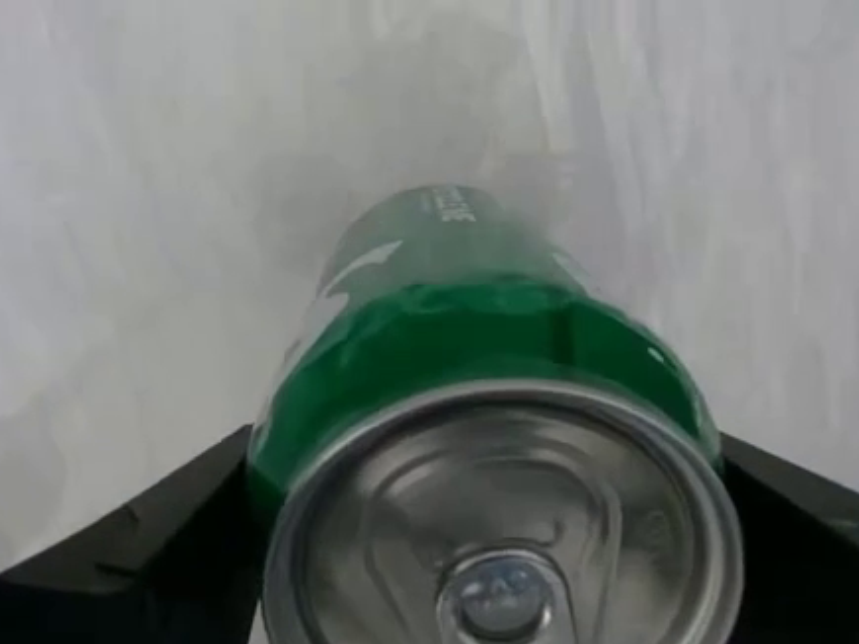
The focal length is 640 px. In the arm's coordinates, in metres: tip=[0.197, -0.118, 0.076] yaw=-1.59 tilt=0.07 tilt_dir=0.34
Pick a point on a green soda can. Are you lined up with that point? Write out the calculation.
Green soda can: pixel (492, 492)
Going straight down, the gripper lands at: (464, 462)
Gap right in the image ~ 0.001 m
Gap up in the image ~ 0.012 m, ignoring height (the point only appears below the landing spot because of the viewpoint)
Image right, in the arm's axes = (cos(yaw), sin(yaw)) = (cos(-1.59), sin(-1.59)) = (-0.019, -1.000)
Image up, in the arm's axes = (-sin(yaw), cos(yaw)) = (1.000, -0.019)
Move = gap right * image right + gap up * image up = 0.001 * (-0.019, -1.000) + 0.012 * (1.000, -0.019) = (0.012, -0.001) m
Goal = tip + move = (0.197, -0.118) + (0.012, -0.001) = (0.209, -0.119) m
Length of the move = sqrt(0.012**2 + (-0.001)**2) = 0.012 m
Lined up (within 0.02 m)? 0.012 < 0.02, so yes
